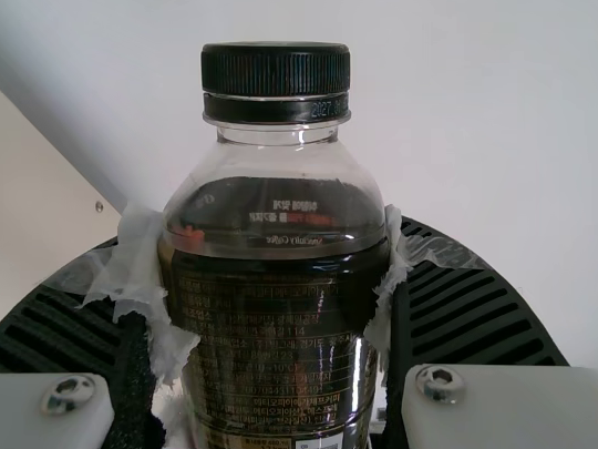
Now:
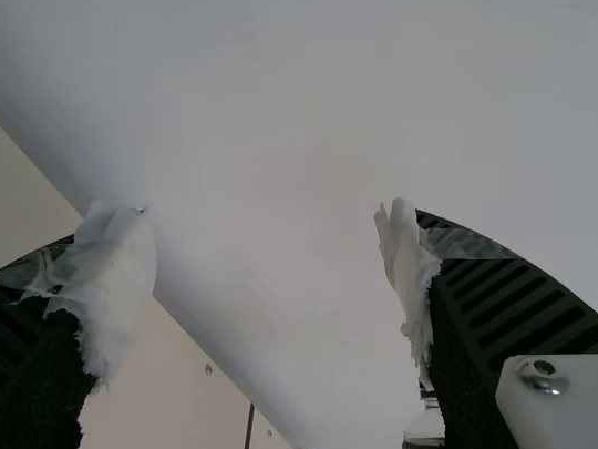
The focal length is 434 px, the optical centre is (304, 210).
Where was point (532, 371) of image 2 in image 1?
on the gripper
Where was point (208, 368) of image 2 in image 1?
[93, 200]
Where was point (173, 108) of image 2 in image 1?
out of view
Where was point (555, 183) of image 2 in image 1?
[493, 7]
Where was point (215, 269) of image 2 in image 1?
[94, 82]
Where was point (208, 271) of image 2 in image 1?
[85, 82]
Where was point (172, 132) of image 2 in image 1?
out of view
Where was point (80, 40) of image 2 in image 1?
out of view
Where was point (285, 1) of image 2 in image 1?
out of view
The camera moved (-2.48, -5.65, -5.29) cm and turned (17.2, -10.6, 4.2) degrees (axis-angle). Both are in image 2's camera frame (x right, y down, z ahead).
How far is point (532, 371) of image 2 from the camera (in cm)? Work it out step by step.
In image 1: it moves with the camera, so can't triangulate
Estimated depth ≈ 6.7 cm
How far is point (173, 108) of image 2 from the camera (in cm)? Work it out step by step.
In image 1: out of view, so can't triangulate
Estimated depth ≈ 43.4 cm
